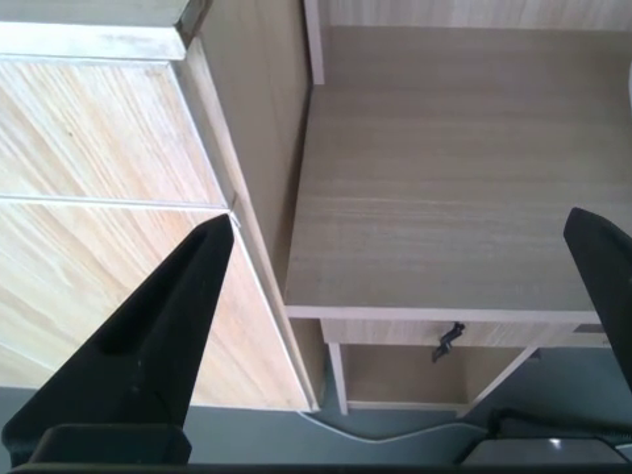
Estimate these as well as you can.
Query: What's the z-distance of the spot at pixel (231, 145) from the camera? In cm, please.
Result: 31.1 centimeters
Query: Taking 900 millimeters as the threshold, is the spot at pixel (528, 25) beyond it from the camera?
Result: No
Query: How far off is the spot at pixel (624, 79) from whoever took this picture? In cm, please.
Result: 58.4 centimeters
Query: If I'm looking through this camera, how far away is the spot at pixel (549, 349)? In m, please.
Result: 1.083 meters
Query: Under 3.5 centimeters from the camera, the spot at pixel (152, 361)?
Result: No
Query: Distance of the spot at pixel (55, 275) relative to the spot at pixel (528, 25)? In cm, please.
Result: 73.0 centimeters
